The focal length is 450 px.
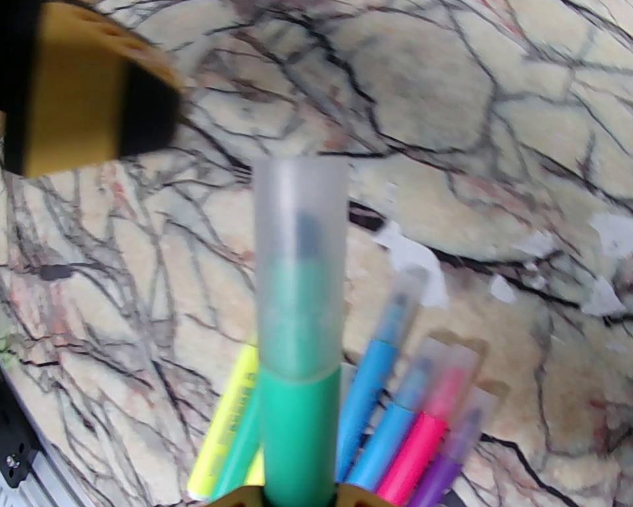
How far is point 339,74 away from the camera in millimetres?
274

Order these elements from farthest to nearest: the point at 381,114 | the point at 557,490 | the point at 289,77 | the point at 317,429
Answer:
the point at 289,77, the point at 381,114, the point at 557,490, the point at 317,429

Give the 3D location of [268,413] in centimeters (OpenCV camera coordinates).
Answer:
(-0.8, 2.7, 7.3)

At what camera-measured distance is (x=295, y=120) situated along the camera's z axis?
27.4 centimetres

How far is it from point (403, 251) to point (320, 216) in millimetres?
171

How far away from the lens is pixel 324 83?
275mm

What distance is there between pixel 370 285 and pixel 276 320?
16.6 centimetres

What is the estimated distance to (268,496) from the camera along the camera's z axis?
0.257ft

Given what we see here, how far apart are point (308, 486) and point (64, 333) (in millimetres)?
294

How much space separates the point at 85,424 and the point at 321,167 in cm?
29.6

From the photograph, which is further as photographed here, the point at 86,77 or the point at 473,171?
the point at 473,171

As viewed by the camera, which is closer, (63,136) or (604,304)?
(63,136)

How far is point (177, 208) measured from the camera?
287 millimetres

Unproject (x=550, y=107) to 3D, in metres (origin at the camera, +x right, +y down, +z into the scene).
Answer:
(0.136, -0.084, 0.220)

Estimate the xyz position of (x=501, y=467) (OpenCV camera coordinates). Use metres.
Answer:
(0.090, 0.103, 0.182)

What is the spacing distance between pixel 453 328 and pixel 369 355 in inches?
1.72

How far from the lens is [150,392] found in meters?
0.257

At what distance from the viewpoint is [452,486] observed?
0.613 feet

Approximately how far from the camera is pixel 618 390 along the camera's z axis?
17.1 cm

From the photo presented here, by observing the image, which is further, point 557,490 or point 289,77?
point 289,77

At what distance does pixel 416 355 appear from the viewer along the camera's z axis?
0.207 metres

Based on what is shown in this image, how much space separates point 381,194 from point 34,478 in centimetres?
34.9

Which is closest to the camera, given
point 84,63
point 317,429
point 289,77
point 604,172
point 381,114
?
point 317,429
